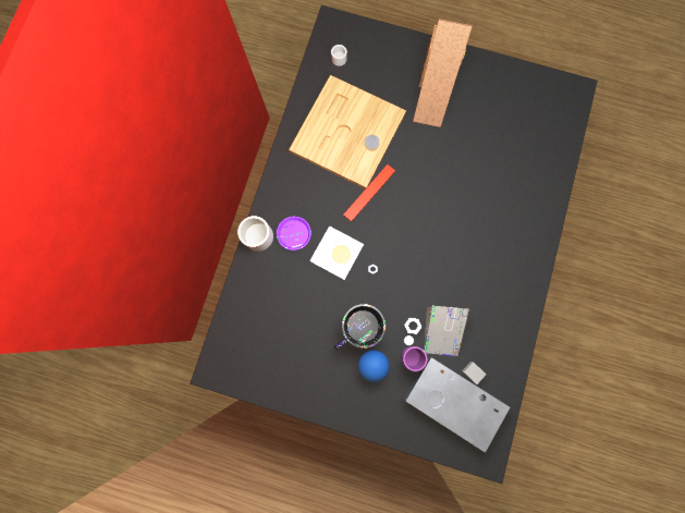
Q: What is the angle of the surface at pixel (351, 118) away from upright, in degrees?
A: 90
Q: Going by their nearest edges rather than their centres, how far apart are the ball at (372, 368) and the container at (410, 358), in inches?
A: 1
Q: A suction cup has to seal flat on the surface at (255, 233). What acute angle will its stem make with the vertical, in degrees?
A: 0
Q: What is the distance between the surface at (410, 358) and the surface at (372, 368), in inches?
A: 4
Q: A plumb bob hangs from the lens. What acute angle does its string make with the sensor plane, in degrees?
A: 81
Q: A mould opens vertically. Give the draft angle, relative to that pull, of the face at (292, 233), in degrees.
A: 90
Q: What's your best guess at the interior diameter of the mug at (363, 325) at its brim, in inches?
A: 3
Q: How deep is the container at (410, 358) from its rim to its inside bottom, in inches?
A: 3
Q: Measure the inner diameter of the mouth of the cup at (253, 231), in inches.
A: 2
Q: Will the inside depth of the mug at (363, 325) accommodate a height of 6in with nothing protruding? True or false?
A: false
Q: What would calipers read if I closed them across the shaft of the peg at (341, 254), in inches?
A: 2
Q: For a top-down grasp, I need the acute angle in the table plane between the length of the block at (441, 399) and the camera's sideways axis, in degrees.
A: 32
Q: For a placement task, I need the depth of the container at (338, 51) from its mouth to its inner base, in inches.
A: 1
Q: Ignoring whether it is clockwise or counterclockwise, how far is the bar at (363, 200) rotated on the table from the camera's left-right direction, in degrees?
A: 50
